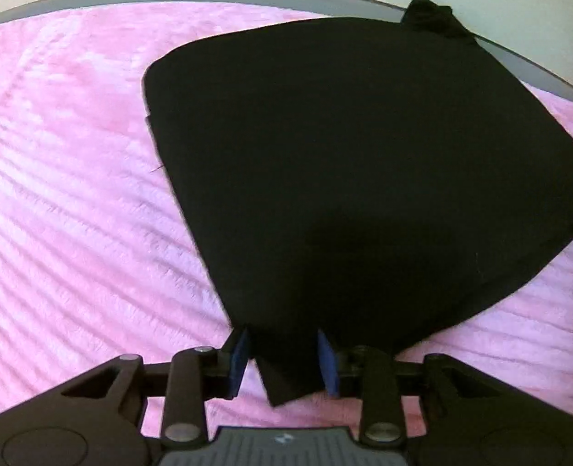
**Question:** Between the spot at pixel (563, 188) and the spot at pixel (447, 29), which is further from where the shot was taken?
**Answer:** The spot at pixel (447, 29)

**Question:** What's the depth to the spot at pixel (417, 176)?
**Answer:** 7.9 inches

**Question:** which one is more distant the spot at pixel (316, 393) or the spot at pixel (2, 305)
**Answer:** The spot at pixel (2, 305)

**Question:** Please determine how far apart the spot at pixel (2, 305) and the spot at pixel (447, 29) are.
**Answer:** 19.7 inches

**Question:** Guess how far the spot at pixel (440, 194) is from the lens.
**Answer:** 7.8 inches

